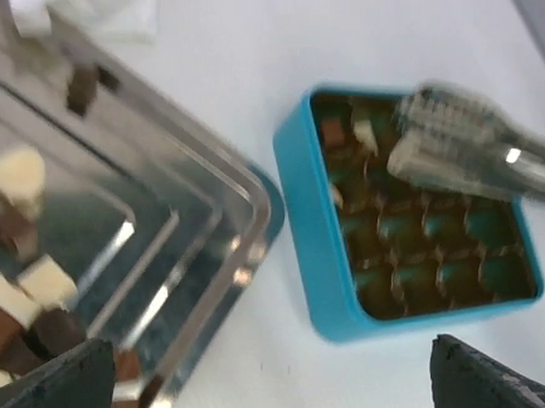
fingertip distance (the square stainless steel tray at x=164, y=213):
251 mm
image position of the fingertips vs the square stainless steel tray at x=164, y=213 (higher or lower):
lower
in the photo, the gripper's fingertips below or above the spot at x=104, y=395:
above
